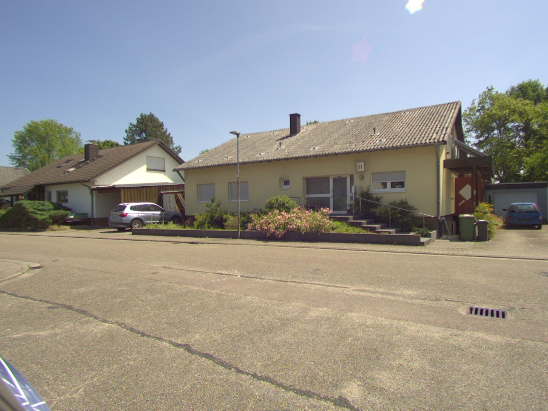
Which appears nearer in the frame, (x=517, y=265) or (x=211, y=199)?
(x=517, y=265)

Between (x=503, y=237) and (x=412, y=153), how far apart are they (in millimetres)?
6062

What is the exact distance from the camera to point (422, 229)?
1549 centimetres

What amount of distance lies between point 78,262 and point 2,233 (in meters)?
19.0

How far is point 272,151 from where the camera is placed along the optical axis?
21443 millimetres

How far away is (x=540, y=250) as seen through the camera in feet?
39.0

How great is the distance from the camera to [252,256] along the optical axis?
11166 mm

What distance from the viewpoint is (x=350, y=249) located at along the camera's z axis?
12.6m

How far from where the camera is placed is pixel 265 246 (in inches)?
562

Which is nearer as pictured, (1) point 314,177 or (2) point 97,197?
(1) point 314,177

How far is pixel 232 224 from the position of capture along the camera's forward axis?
686 inches

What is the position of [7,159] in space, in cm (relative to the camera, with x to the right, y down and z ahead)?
(-5268, -889, 6866)

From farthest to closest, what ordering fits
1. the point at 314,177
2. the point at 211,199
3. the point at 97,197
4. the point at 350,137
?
the point at 97,197 > the point at 211,199 > the point at 350,137 > the point at 314,177

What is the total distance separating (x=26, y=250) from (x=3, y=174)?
43.8 metres

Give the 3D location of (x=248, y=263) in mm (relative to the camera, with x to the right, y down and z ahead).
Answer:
(-724, 1606, 9809)

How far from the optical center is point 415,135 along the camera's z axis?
16.5 m

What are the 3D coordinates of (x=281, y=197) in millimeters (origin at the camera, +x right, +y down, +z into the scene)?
(440, -436, 19487)

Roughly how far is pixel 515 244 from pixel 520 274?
7.46 metres

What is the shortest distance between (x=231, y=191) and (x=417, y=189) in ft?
36.6

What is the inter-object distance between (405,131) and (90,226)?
22.2 m

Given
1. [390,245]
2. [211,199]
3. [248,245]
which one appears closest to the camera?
[390,245]

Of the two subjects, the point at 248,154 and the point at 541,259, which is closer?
the point at 541,259

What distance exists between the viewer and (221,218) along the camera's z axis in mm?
18657
